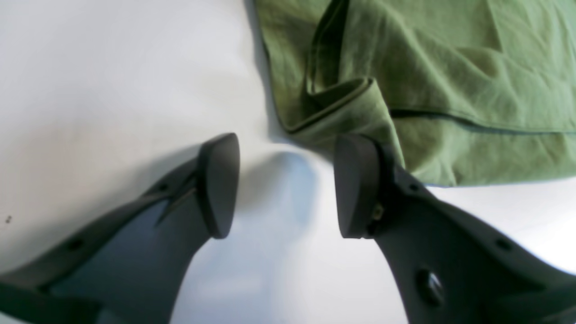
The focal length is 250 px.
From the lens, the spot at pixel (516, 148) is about 17.2 cm away.
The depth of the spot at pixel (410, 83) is 13.4 cm.
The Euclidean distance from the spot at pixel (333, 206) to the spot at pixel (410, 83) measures 8.0 cm.
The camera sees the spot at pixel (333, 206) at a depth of 13.4 cm.
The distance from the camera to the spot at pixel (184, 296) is 11.2 cm.
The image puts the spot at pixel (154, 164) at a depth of 11.9 cm.
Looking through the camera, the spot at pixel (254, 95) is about 13.4 cm away.
